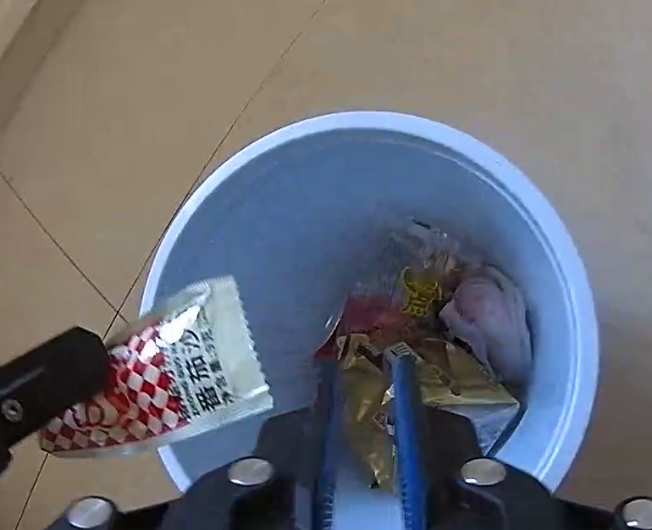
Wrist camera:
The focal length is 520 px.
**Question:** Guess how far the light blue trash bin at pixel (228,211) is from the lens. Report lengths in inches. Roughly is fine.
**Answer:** 11

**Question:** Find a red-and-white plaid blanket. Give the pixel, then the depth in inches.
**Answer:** no red-and-white plaid blanket in view

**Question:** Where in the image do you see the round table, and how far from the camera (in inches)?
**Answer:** can't see any round table

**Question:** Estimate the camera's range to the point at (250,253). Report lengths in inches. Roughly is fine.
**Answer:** 13

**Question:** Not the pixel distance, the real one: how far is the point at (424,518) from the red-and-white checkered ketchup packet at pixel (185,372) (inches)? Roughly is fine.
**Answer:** 3

